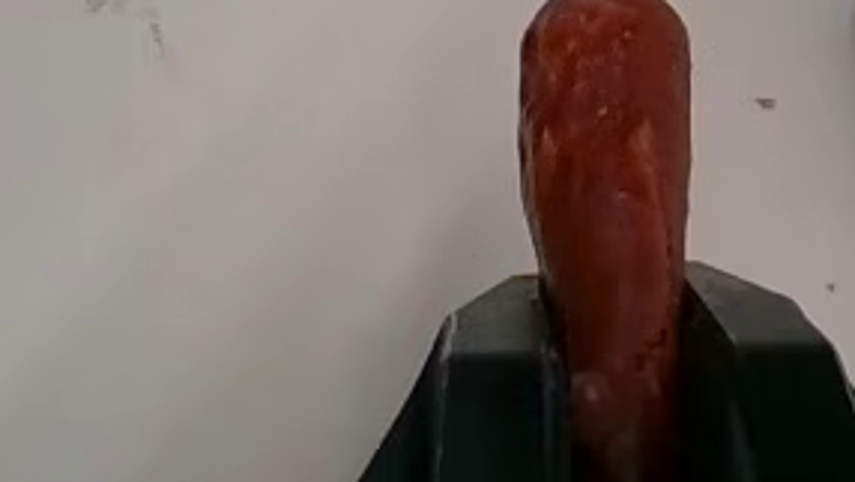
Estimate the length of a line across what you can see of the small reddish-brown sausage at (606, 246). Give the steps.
Actual size: about 1.0 cm
Edges: (536, 246), (683, 246)
Size in pixels = 683 - 536 = 147 px
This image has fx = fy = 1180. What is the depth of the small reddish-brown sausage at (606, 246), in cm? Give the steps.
Depth = focal length * actual size / size in pixels = 1180 * 1.0 / 147 = 8.0 cm
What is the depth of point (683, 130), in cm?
8.7
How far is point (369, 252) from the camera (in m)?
0.185
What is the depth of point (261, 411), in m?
0.170
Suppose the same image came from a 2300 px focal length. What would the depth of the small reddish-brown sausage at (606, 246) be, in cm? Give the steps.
Depth = focal length * actual size / size in pixels = 2300 * 1.0 / 147 = 15.6 cm
